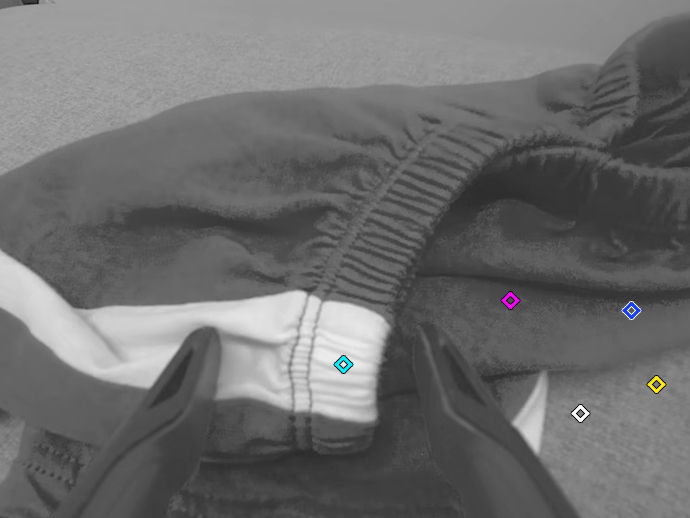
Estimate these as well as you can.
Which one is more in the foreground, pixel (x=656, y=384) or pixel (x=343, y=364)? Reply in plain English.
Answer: Pixel (x=343, y=364) is closer.
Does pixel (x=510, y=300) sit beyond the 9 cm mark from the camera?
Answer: yes
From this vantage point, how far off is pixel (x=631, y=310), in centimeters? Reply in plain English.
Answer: 12.9 cm from the camera.
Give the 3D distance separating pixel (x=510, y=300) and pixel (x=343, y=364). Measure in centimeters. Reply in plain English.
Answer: About 5.4 cm.
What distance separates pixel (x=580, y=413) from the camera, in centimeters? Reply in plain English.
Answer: Pixel (x=580, y=413) sits about 12.2 cm away.
